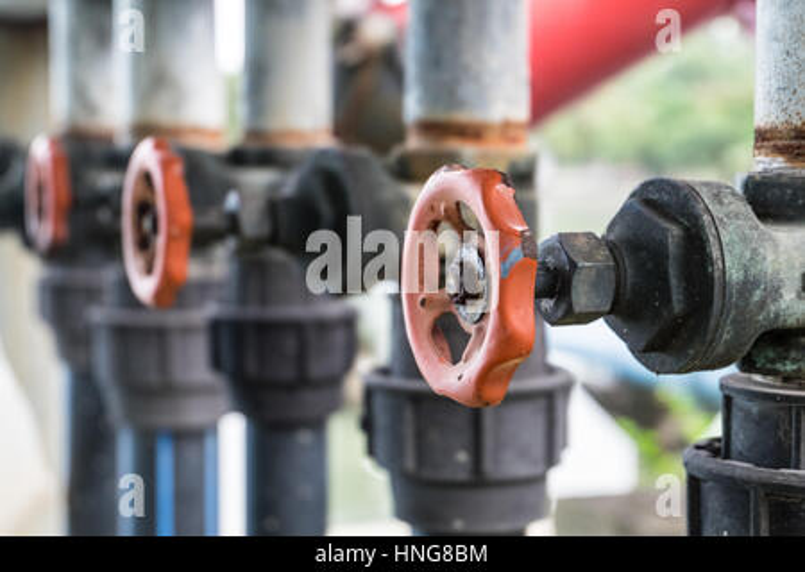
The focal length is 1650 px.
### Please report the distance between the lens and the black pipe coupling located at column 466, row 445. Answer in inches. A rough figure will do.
The black pipe coupling located at column 466, row 445 sits about 24 inches away.

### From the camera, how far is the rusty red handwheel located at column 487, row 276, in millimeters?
453 millimeters from the camera.

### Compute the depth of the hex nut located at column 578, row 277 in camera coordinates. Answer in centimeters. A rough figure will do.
The depth is 46 centimeters.

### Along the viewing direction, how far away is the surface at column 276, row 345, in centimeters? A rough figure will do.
Roughly 81 centimeters.

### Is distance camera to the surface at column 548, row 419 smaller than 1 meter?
yes

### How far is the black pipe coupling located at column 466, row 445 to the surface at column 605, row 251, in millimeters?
approx 169 millimeters

